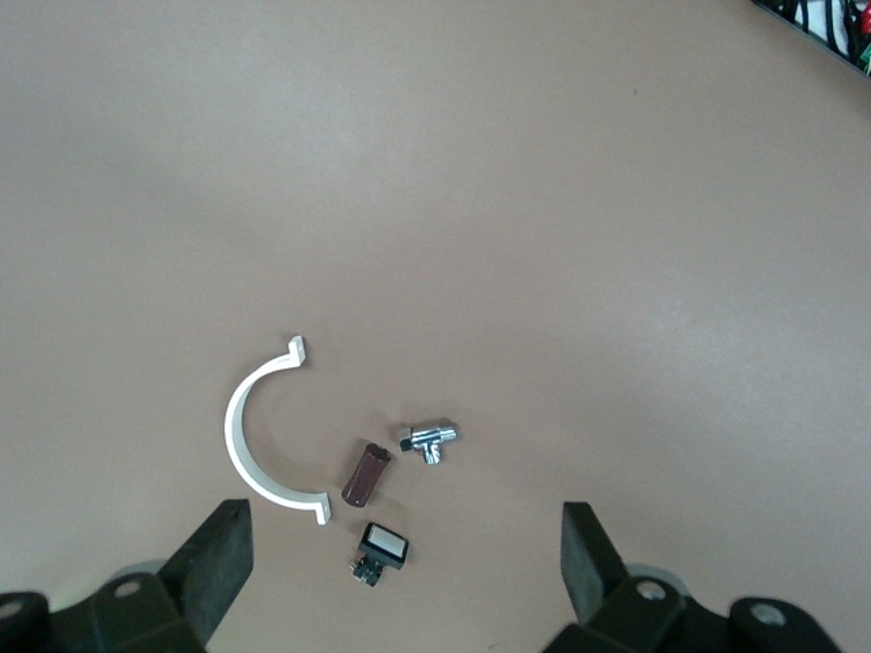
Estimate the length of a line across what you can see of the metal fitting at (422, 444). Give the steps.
True span: about 5.1 cm
Edges: (402, 448), (450, 440)
Span in pixels = sqrt((450 - 402)^2 + (448 - 440)^2) = 49 px
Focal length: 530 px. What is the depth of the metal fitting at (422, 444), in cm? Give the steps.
Distance from the camera = focal length * true span / span in pixels = 530 * 5.1 / 49 = 55.2 cm
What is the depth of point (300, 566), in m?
0.589
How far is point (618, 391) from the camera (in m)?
0.541
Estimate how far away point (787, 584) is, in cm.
56.8
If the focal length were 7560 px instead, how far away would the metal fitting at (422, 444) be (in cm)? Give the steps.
Distance from the camera = focal length * true span / span in pixels = 7560 * 5.1 / 49 = 786.9 cm
